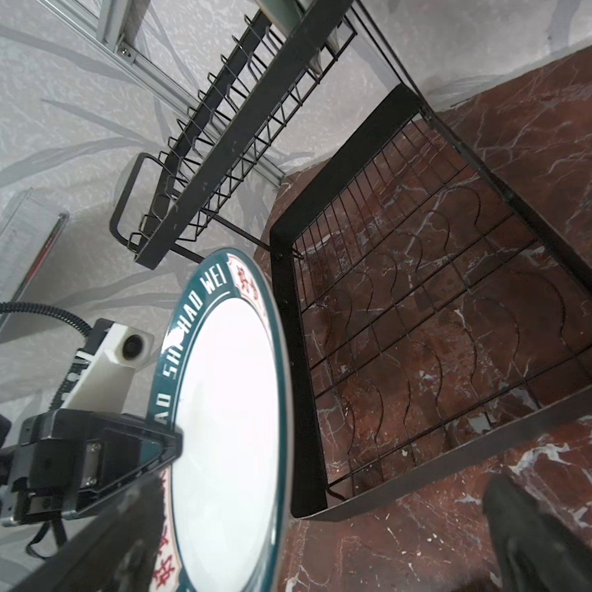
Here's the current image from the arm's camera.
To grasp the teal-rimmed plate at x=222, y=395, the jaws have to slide left.
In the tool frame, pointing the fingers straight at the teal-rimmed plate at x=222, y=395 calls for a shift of 0.061m left and 0.051m down.
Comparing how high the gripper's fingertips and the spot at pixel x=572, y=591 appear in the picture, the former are higher.
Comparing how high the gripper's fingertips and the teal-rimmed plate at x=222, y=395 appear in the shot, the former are lower.
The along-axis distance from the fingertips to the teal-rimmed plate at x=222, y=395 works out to 0.091m.
